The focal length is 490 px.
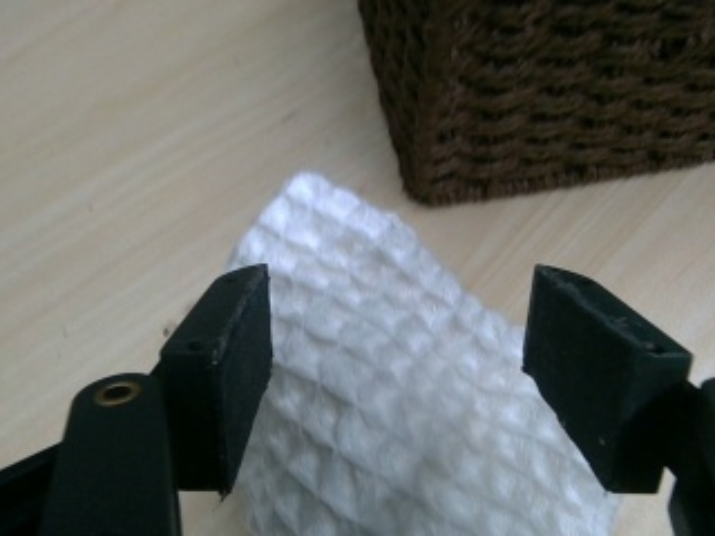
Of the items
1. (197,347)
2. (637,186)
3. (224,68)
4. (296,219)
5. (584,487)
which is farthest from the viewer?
(224,68)

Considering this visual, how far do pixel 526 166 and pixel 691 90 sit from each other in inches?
2.56

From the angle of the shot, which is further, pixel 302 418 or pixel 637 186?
pixel 637 186

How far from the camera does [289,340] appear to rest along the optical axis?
0.17 metres

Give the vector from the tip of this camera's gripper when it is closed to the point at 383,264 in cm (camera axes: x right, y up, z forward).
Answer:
(0.0, 0.9, 7.3)

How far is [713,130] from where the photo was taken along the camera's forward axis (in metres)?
0.20

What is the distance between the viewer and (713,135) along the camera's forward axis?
20.8 centimetres

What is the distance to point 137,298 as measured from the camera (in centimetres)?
19.7

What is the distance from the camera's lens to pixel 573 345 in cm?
8.4

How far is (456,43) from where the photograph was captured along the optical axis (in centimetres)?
14.8

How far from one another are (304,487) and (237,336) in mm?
88

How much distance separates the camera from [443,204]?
214 mm

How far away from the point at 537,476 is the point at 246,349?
0.364ft

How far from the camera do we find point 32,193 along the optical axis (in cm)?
22.3

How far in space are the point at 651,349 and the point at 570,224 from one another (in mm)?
152

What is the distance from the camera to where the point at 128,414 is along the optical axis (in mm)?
60

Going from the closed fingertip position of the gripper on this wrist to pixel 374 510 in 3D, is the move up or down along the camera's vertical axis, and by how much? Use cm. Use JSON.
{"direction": "down", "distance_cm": 6.0}

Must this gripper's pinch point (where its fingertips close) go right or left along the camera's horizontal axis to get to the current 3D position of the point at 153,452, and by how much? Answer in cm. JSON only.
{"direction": "left", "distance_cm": 3.3}

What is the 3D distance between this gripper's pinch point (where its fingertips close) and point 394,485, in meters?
0.06

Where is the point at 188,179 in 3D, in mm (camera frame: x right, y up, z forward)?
(-78, 41, 224)

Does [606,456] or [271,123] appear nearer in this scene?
[606,456]

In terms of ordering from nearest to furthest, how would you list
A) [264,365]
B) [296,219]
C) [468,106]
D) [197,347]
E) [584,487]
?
[197,347] < [264,365] < [584,487] < [468,106] < [296,219]

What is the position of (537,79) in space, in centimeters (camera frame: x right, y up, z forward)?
(6.2, 6.5, 16.5)

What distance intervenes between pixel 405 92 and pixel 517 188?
6.6 cm

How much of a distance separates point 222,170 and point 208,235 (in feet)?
0.12

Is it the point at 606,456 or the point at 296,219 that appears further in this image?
the point at 296,219

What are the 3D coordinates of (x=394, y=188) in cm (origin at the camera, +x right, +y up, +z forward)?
(1.7, 3.6, 21.9)
